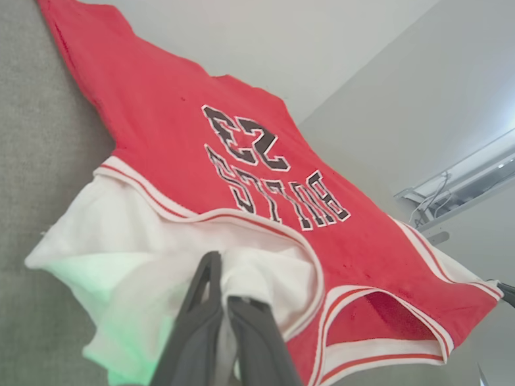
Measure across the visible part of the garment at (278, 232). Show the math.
Real size ≈ 38.5 cm
Opposite edges: (55, 41), (430, 363)
Apparent size = √((430 − 55)² + (363 − 41)²) = 494 px
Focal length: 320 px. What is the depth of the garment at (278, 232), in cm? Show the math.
Distance = focal length × real size / apparent size = 320 × 38.5 / 494 = 24.9 cm
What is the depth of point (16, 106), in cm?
19.5
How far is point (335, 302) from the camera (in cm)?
23.5
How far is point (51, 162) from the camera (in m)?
0.189
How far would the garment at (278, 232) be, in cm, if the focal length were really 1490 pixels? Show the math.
Distance = focal length × real size / apparent size = 1490 × 38.5 / 494 = 116.1 cm
